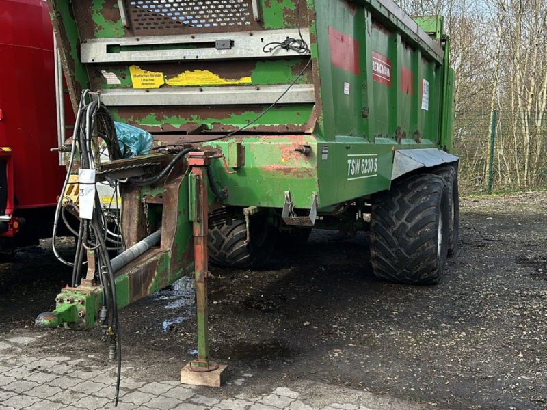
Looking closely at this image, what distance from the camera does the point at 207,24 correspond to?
3.49 metres

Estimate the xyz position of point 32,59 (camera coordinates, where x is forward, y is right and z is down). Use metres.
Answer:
(4.39, -1.94, -1.17)

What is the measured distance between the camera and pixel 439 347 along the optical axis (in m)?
3.77

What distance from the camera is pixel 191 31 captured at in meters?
3.53

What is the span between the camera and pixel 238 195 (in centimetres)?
337

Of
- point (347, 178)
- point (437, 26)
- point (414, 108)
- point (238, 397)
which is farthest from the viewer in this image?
point (437, 26)

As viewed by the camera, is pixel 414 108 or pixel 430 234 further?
pixel 414 108

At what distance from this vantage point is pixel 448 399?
3020 mm

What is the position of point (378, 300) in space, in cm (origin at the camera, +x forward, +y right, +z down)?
(480, 92, 84)

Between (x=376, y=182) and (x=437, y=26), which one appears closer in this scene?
(x=376, y=182)

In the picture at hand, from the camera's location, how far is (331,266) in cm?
607

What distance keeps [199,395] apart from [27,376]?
43.7 inches

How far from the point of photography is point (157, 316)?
172 inches

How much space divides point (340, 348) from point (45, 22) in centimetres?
348

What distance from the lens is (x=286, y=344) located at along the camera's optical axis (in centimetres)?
383

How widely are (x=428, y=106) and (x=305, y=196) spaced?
386 centimetres

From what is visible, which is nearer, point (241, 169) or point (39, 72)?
point (241, 169)

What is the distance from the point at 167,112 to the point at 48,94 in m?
1.29

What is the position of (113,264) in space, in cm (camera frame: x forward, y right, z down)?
(275, -81, 30)

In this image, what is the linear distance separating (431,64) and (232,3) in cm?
386

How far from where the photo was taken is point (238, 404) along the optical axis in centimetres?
291

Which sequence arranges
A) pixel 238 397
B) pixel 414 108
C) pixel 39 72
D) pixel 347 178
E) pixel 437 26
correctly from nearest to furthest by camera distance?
1. pixel 238 397
2. pixel 347 178
3. pixel 39 72
4. pixel 414 108
5. pixel 437 26

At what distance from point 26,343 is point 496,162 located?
13178mm
